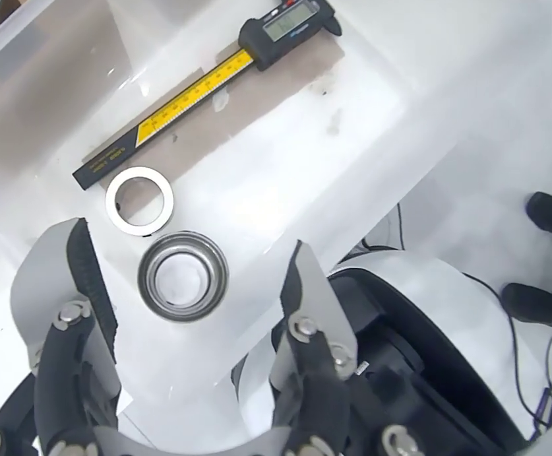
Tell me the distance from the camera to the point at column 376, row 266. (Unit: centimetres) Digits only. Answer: 73.7
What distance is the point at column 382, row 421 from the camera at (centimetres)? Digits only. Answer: 7.9
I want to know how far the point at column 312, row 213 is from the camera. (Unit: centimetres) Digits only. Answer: 25.5
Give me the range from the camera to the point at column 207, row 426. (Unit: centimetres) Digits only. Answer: 23.1
